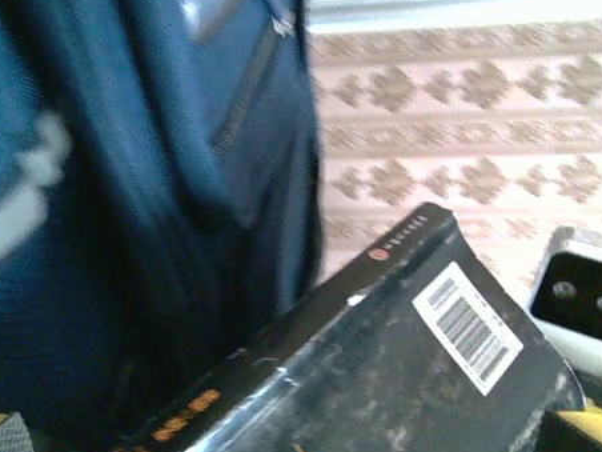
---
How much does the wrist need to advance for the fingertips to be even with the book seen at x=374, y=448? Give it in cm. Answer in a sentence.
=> Counting only the direction the gripper points, the book seen at x=374, y=448 is ahead of the jaw tips by 3.4 cm.
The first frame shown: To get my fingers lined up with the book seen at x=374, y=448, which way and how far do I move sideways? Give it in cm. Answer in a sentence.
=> Seen from the wrist camera, the book seen at x=374, y=448 is offset from the fingertips by 2.6 cm to the right.
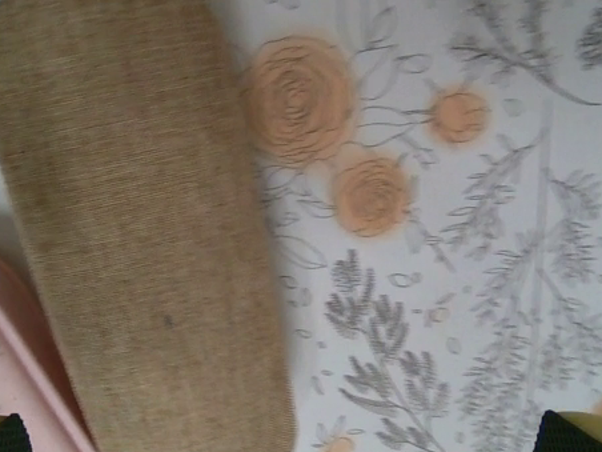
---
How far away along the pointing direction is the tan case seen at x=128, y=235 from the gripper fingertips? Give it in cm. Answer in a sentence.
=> Ignoring sideways offset, the tan case seen at x=128, y=235 is ahead of the fingertips along the approach axis by 4.4 cm.
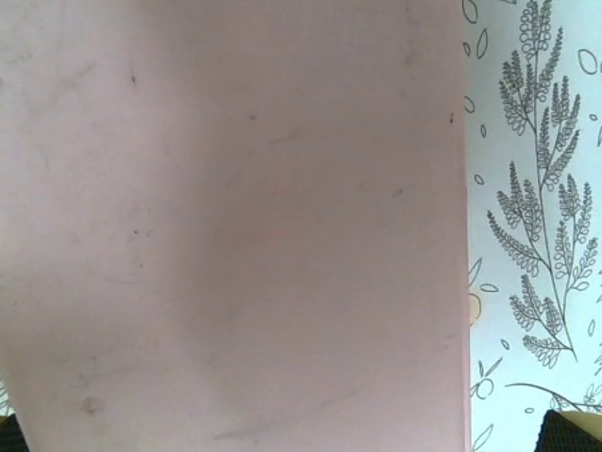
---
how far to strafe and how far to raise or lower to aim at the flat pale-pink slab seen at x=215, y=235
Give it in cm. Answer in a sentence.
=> The in-plane displacement between the gripper axis and the flat pale-pink slab seen at x=215, y=235 amounts to 1.0 cm to the left and 4.0 cm up.
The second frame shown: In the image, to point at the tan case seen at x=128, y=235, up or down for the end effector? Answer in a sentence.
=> Going by the hand-eye camera, the hand must shift toward the tan case seen at x=128, y=235 up.
